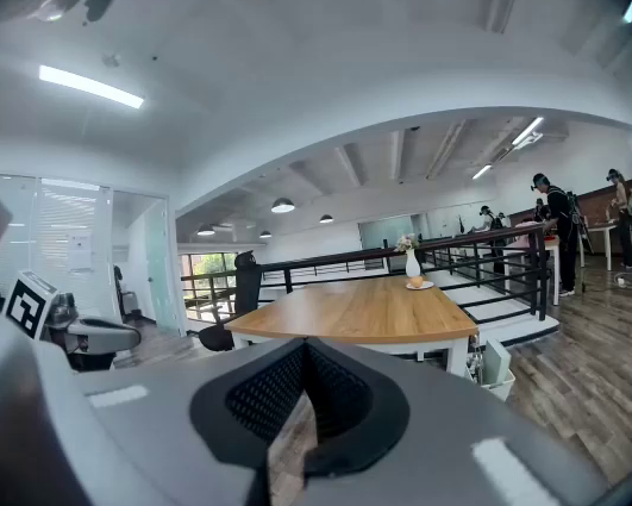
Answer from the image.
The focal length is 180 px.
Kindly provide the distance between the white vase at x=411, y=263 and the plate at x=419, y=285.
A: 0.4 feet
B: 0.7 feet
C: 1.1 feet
C
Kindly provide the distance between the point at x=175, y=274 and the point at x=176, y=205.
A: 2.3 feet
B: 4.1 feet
B
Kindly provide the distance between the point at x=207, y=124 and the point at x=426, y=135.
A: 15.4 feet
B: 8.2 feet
A
